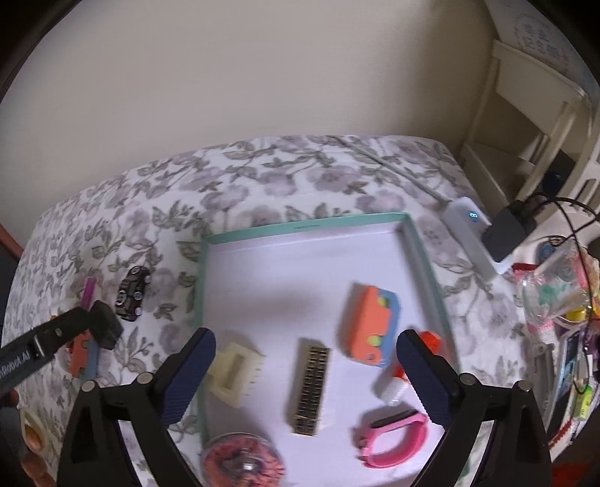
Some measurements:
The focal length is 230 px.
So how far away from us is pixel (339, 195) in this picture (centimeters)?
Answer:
28.9 cm
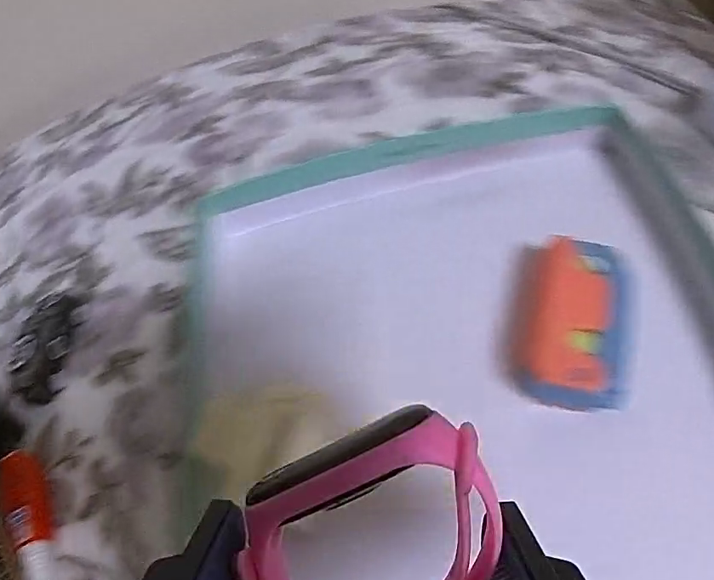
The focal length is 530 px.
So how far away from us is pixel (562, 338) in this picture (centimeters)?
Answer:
18.1 cm
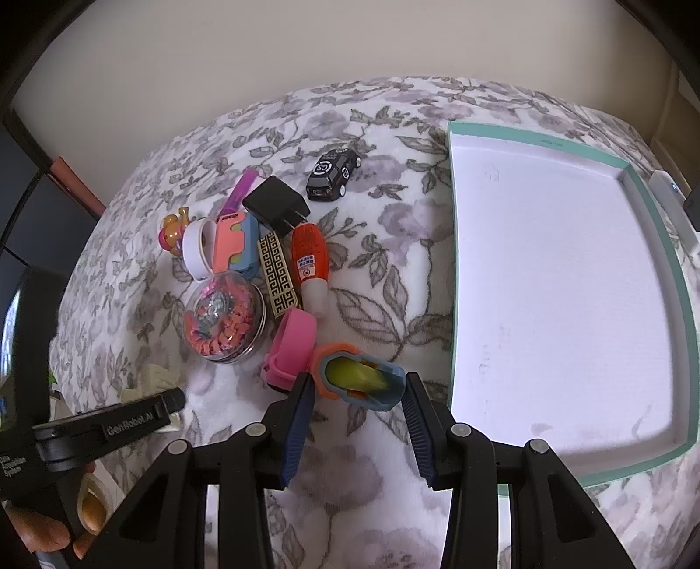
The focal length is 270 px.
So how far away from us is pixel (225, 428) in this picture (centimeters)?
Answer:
16.7 cm
